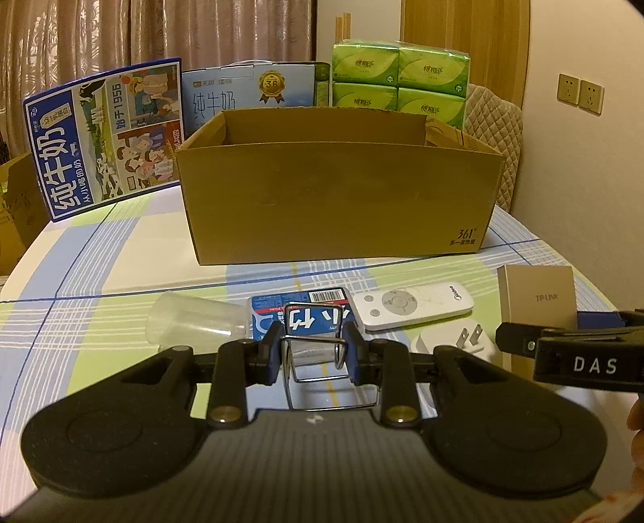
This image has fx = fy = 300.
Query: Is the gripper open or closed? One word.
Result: Open
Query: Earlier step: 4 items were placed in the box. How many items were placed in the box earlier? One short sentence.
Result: Earlier, 4 items were placed in the box.
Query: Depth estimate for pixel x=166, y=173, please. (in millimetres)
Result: 457 mm
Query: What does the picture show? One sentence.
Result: A black gripper faces a table with a checked cloth, holding an open cardboard box, a remote, a clear plastic cup, tissue packs and other packaged items.
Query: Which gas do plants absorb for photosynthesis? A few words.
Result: Carbon dioxide
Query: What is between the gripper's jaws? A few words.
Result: A bent metal wire object
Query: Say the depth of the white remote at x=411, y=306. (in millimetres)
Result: 244 mm
